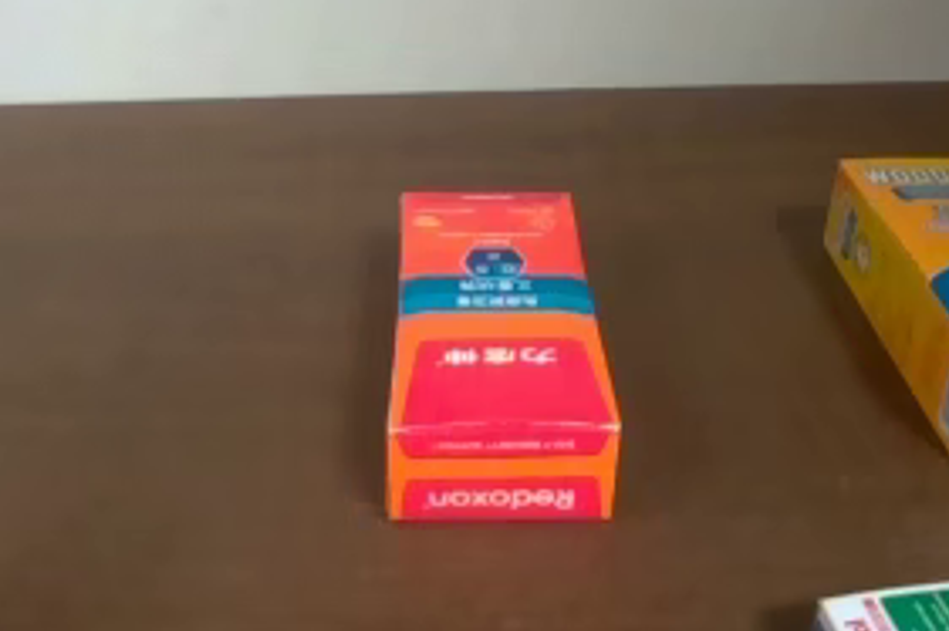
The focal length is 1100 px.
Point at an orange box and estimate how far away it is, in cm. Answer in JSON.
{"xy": [501, 420], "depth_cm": 32.2}
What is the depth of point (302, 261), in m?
0.475
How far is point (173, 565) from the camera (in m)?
0.324
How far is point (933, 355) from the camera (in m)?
0.373
